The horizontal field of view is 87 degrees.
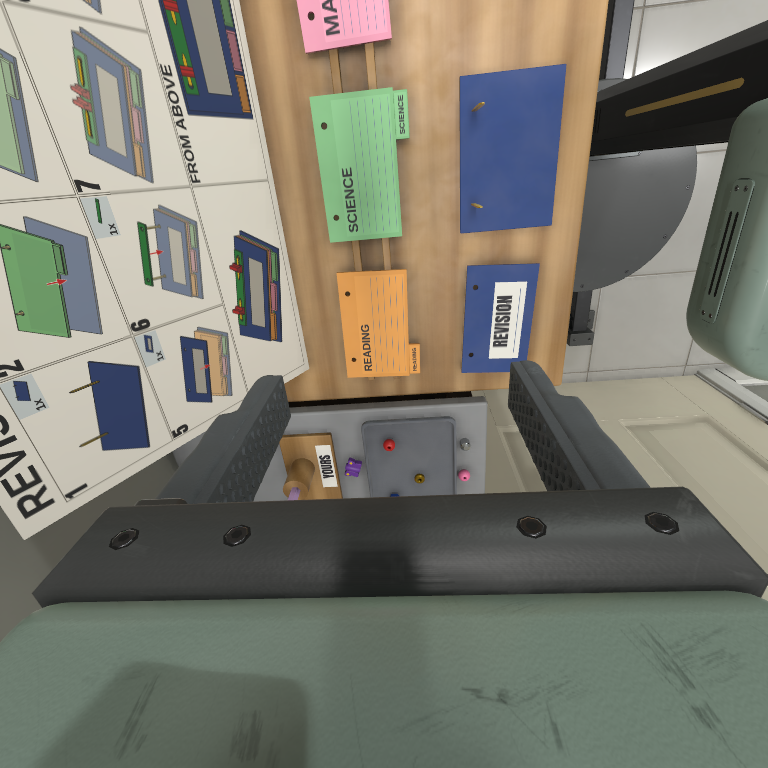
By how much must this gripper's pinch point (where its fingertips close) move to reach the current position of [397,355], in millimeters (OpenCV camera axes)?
(11, -36, 319)

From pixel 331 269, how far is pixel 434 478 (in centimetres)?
30.3

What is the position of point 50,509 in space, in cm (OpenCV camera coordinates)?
(-24.2, 9.1, 29.4)

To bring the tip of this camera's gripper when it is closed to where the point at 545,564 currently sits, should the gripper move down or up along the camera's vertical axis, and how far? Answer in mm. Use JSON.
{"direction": "down", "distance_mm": 25}

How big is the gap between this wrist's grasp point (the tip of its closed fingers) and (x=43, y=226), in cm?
26.7

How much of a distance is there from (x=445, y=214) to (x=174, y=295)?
0.896ft

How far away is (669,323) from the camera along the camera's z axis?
1240mm

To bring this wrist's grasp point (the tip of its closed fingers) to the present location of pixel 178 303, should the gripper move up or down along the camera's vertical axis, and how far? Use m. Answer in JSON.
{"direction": "up", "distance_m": 0.071}

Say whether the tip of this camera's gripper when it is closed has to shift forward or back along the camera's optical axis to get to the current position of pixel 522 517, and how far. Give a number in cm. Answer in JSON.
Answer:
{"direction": "back", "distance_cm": 9.4}

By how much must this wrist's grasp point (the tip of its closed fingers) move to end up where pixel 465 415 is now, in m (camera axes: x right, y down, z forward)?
(0.097, 0.037, 0.346)

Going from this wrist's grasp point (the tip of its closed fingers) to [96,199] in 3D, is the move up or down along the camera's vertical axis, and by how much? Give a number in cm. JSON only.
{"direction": "up", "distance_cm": 13.2}

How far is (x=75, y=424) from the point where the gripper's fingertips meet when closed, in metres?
0.269

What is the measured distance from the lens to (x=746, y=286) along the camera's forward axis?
1.196 ft

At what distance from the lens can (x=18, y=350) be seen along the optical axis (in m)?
0.263

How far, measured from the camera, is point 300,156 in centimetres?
40.3

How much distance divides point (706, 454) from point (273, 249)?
1.088m

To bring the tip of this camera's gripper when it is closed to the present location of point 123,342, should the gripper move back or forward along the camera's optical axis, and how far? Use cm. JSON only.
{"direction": "forward", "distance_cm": 15.2}

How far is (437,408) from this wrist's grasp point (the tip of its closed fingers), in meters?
0.349

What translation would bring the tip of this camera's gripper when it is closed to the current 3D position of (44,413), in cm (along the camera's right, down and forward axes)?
(-24.0, 1.8, 11.7)

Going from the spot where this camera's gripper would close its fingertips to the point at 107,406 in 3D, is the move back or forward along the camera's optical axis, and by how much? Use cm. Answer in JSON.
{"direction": "forward", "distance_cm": 15.1}
